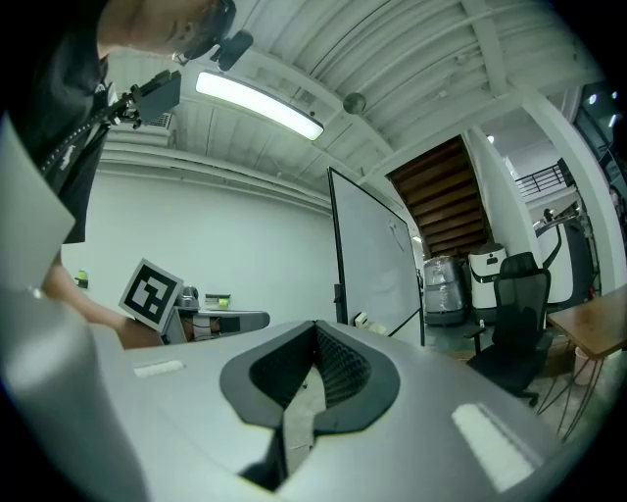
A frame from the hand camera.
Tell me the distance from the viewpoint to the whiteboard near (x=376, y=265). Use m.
0.736 m or so.
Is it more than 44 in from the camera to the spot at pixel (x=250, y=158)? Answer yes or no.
Yes.
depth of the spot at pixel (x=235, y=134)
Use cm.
Roughly 139.9 cm from the viewpoint.
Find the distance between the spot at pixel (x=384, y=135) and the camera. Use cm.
150.2 cm, roughly.
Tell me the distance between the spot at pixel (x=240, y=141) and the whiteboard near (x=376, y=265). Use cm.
It comes to 206.1 cm.
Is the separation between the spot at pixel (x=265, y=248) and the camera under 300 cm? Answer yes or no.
Yes.
